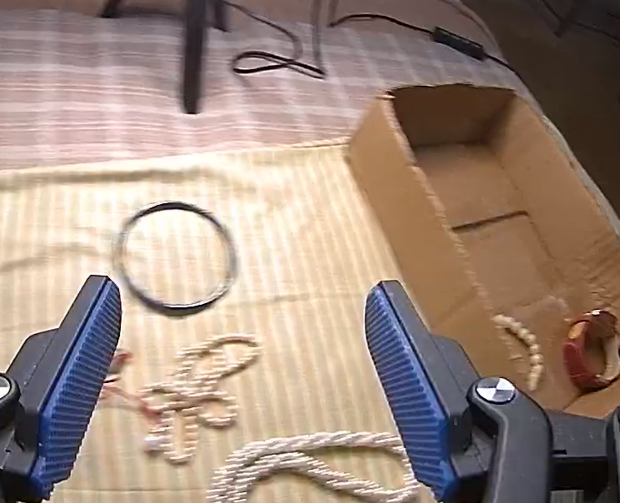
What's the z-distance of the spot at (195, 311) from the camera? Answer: Looks like 27.4 centimetres.
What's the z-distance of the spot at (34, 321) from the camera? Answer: Looks like 23.4 centimetres.
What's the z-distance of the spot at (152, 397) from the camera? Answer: Looks like 24.1 centimetres.
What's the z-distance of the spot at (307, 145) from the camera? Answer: Looks like 36.7 centimetres.
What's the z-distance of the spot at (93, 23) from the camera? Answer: Looks like 35.6 centimetres.
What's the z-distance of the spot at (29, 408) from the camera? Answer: Looks like 7.1 centimetres.
